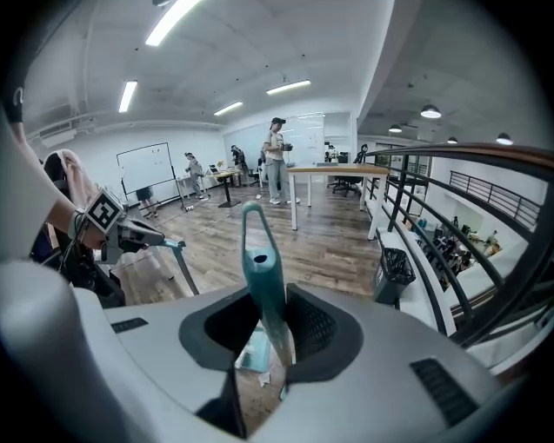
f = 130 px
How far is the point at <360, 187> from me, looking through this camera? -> Roughly 3.15 meters.
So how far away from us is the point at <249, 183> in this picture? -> Roughly 5.22 meters.
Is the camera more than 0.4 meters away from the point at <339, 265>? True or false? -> True.
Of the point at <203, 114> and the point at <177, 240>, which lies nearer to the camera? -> The point at <177, 240>.
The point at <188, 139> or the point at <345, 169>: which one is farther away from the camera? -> The point at <188, 139>.
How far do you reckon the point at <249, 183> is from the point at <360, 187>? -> Roughly 4.02 meters.
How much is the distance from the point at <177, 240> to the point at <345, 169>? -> Roughly 2.31 meters.
